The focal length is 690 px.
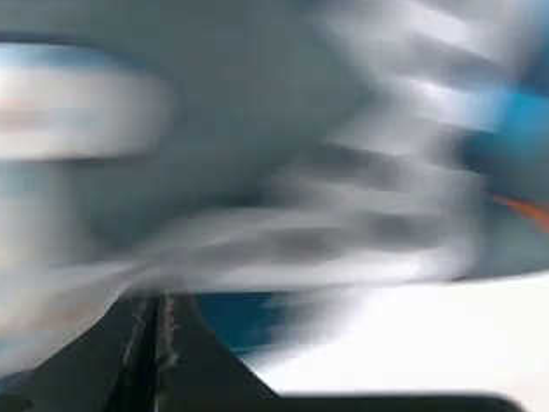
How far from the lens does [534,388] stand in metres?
0.277

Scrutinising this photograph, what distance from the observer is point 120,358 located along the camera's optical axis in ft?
0.296

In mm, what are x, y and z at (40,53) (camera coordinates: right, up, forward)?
(-53, 35, 151)

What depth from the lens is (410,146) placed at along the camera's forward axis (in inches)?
7.76

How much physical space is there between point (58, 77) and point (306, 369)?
139mm

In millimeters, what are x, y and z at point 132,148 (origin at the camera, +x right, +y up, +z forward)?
(-35, 14, 166)

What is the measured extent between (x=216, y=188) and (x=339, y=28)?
0.051 metres

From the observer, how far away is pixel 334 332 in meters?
0.242

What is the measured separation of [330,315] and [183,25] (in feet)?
0.395

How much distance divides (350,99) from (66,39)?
0.246 feet

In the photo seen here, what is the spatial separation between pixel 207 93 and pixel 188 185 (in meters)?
0.024

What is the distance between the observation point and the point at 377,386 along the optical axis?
25.4cm

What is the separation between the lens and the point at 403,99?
19.0cm

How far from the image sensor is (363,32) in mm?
179

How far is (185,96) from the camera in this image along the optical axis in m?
0.166

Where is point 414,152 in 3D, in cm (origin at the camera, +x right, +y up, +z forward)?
(3.9, 1.5, 19.9)

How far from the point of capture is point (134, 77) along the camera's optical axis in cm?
16.0
